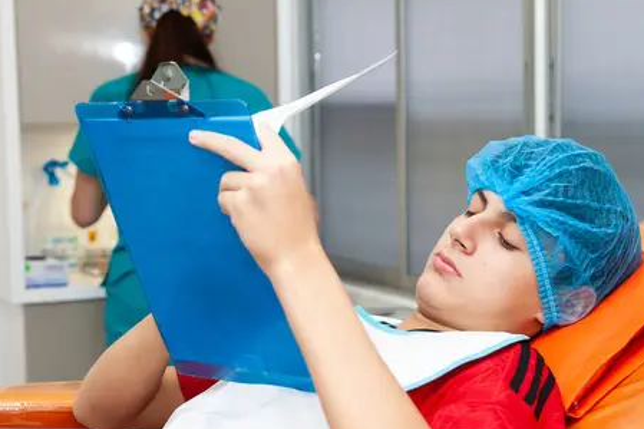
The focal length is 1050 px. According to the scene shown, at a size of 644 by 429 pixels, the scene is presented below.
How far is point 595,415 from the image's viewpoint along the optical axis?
132cm

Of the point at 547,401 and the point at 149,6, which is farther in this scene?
the point at 149,6

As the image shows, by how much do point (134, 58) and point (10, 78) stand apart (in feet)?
1.30

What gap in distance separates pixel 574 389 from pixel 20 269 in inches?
83.4

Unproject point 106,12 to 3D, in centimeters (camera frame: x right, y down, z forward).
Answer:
(-66, -62, 324)

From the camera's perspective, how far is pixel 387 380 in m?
0.98

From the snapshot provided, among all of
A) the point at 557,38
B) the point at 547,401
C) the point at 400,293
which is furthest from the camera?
the point at 400,293

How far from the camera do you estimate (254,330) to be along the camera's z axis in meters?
1.16

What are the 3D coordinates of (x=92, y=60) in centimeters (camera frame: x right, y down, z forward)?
(-70, -47, 322)

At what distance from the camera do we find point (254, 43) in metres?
3.48

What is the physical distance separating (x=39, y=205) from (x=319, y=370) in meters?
2.61

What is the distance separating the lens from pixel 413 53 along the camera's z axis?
10.1 ft

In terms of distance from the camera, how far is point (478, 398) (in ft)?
3.84

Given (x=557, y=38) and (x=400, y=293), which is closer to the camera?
(x=557, y=38)

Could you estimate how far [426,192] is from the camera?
120 inches

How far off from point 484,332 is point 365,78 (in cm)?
211

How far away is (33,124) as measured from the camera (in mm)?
3147

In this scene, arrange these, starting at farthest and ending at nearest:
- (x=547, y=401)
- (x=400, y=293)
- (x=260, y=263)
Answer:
(x=400, y=293) > (x=547, y=401) > (x=260, y=263)

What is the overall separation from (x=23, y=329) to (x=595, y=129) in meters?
1.77

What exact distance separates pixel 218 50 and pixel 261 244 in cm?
253

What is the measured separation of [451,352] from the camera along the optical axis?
4.17 feet

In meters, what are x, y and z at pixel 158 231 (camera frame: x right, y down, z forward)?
(-0.17, 0.02, 1.12)

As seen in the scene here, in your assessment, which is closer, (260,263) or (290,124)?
(260,263)
